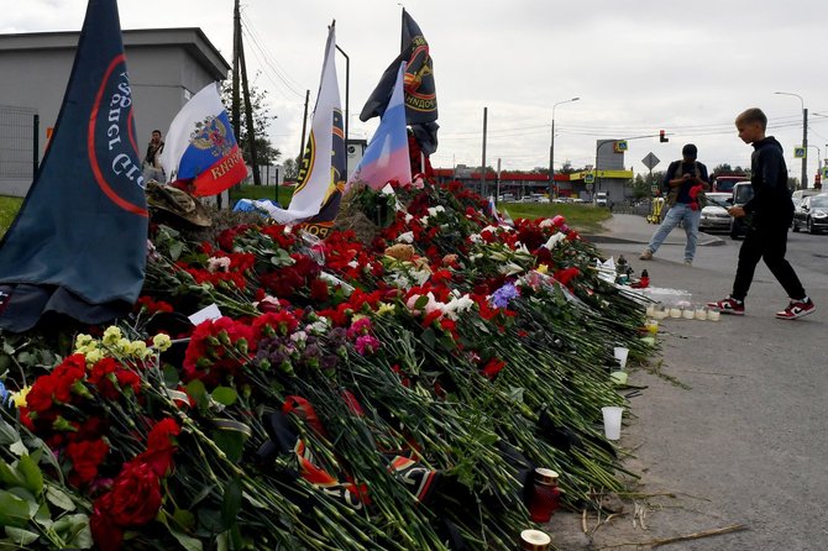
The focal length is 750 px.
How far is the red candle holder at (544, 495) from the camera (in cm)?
271.9
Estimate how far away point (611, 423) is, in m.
3.55
